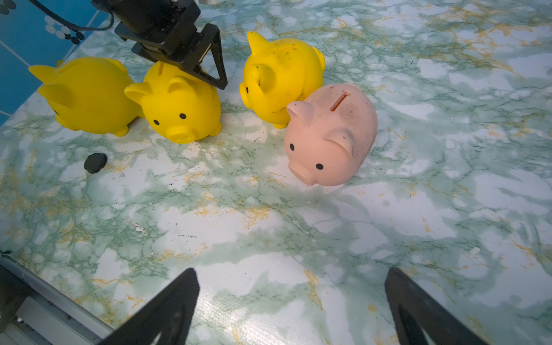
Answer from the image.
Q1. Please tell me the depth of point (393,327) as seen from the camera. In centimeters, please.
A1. Around 20.3 cm

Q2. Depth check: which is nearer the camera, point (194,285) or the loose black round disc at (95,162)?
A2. Point (194,285)

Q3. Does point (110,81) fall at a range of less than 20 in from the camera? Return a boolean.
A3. True

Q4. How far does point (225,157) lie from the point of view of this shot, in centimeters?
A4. Around 30.7 cm

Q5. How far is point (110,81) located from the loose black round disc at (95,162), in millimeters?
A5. Around 131 mm

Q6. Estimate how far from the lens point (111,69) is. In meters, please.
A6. Around 0.304 m

